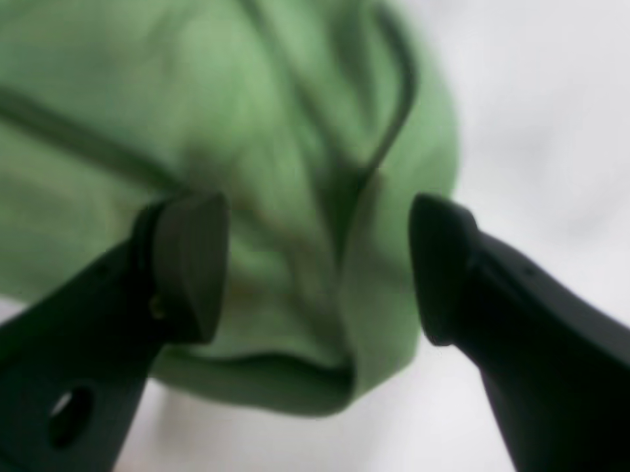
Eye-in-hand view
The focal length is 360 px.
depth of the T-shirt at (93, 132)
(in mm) 127 mm.
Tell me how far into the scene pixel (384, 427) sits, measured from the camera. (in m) 0.172 m.
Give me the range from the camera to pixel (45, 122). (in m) 0.126 m.
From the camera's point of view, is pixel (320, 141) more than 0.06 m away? Yep.
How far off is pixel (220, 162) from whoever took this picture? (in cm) 12.7 cm.
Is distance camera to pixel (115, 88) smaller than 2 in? Nope.
